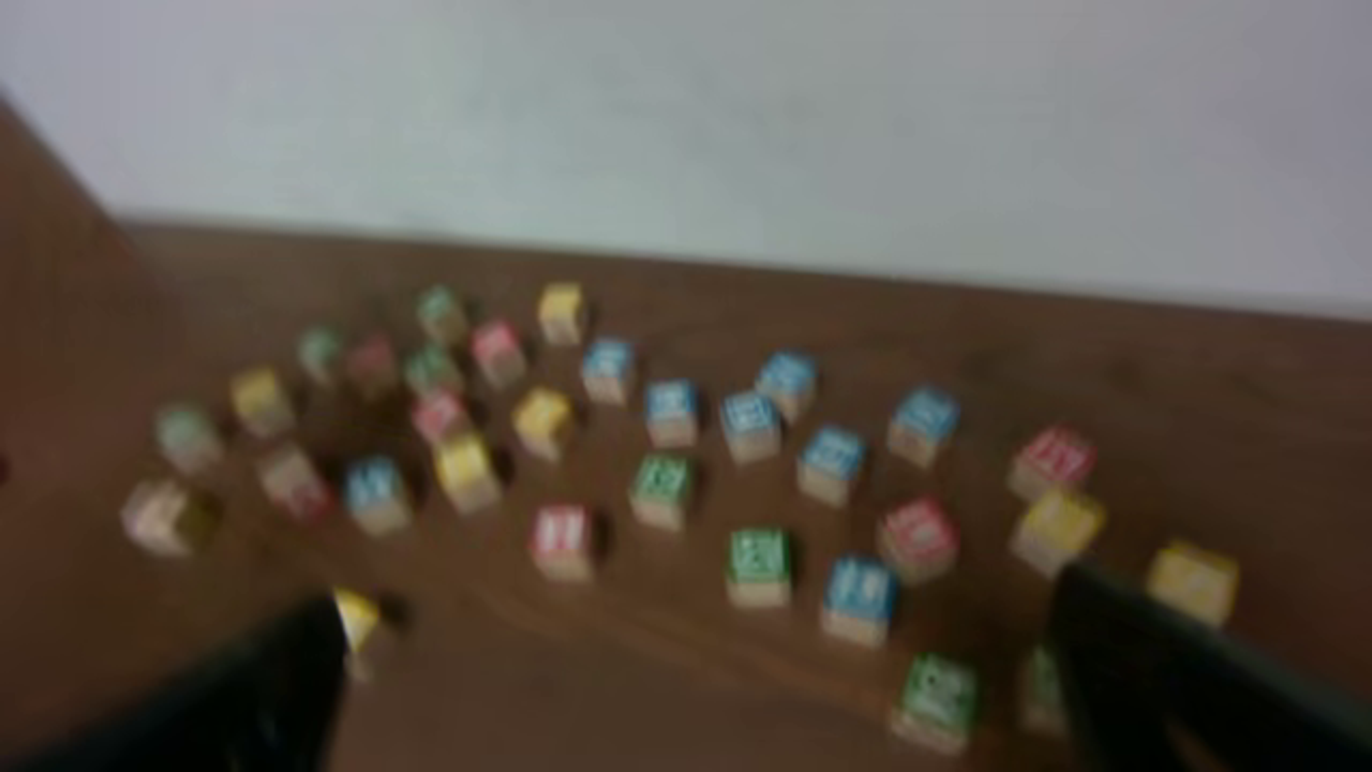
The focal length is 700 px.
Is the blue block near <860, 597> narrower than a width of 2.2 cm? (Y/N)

N

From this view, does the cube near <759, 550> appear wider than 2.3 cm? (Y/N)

Y

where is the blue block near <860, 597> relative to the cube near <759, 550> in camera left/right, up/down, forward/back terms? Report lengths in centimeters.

right: 5.0 cm, down: 1.8 cm, back: 2.8 cm

